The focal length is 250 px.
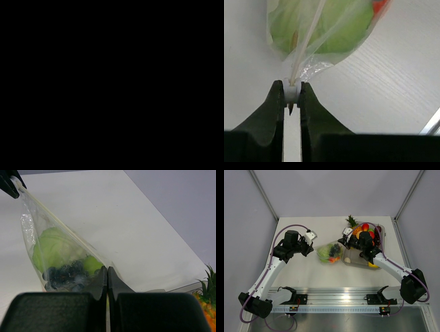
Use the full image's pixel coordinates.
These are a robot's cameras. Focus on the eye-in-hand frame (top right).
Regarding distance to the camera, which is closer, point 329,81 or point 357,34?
point 357,34

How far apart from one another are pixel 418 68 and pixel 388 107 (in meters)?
0.07

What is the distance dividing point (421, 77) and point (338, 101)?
0.13 meters

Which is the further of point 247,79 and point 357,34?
point 247,79

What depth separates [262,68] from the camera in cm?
36.6

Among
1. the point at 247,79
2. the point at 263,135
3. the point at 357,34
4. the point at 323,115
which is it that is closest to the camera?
the point at 263,135

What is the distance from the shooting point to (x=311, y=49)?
0.628 feet

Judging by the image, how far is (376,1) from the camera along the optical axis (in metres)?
0.21

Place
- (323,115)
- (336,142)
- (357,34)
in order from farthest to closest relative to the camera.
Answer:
(357,34) → (323,115) → (336,142)

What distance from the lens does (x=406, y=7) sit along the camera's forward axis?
0.38 m

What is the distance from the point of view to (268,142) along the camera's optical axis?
0.07m

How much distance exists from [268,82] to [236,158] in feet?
1.11

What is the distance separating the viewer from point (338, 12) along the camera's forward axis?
0.20 meters

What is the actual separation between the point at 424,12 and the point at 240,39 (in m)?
0.28

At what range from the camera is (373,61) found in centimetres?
37.7

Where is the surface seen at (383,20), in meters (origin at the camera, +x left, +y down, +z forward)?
(-0.077, -0.091, 0.376)

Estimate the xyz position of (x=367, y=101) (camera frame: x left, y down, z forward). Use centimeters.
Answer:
(-5.1, 2.9, 37.9)

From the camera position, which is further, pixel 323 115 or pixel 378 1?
pixel 378 1

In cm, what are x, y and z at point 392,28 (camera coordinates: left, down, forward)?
(-8.8, -7.8, 37.7)

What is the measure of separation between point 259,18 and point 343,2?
0.21m

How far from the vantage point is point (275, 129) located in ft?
0.26

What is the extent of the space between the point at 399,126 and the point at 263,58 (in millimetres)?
223

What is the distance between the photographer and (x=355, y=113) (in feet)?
1.24
